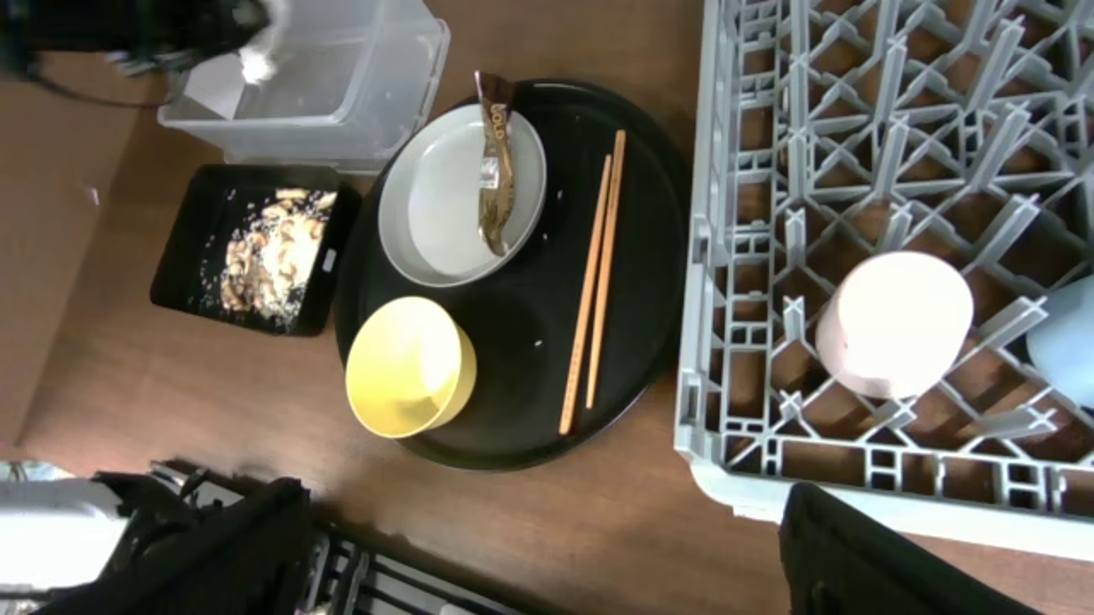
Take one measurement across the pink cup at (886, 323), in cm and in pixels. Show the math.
True size ≈ 6.8 cm
Edges: (839, 287), (949, 371)
Apparent size = √((949 - 839)² + (371 - 287)²) = 138 px
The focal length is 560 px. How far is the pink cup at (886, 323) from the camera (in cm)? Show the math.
Depth = focal length × true size / apparent size = 560 × 6.8 / 138 = 27.6 cm
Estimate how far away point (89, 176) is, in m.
0.853
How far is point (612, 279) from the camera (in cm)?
45.9
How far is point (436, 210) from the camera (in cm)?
55.9
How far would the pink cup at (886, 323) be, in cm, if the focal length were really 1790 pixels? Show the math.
Depth = focal length × true size / apparent size = 1790 × 6.8 / 138 = 88.2 cm
